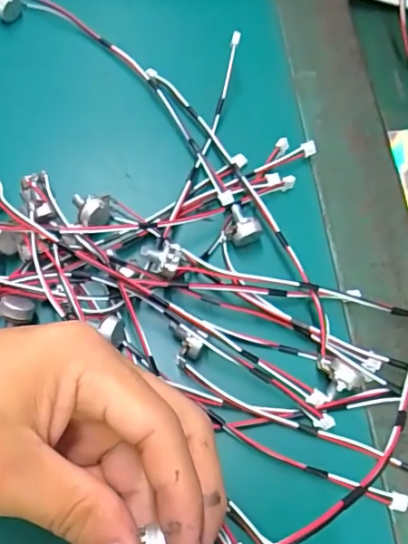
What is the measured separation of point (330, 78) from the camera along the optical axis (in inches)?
13.28

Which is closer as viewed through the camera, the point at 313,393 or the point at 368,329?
the point at 313,393

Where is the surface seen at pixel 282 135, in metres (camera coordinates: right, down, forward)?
(0.044, -0.077, 0.310)

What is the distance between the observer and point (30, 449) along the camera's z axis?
0.149 m

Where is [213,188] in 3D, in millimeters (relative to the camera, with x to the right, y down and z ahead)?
(4, -45, 295)

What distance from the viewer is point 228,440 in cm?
24.6

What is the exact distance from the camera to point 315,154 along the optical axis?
1.016 ft

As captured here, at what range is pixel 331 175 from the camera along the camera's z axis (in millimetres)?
310

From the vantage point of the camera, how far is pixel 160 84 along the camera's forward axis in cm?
31.9

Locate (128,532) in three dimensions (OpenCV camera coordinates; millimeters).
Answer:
(-23, 79, 149)

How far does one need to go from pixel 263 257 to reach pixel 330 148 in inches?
3.21

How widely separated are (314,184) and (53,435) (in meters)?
0.209

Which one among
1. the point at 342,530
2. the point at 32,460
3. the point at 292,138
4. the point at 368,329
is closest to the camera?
the point at 32,460

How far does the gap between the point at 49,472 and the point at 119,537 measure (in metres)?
0.028

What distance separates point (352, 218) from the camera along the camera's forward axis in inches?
11.91

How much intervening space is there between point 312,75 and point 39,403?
0.880ft

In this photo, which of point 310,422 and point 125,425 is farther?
point 310,422

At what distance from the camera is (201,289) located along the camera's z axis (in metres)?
0.260

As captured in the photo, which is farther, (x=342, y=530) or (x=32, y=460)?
(x=342, y=530)

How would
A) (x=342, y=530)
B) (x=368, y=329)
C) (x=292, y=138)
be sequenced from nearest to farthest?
1. (x=342, y=530)
2. (x=368, y=329)
3. (x=292, y=138)

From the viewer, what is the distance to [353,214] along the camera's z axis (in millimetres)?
304

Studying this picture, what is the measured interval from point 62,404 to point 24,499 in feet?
0.096
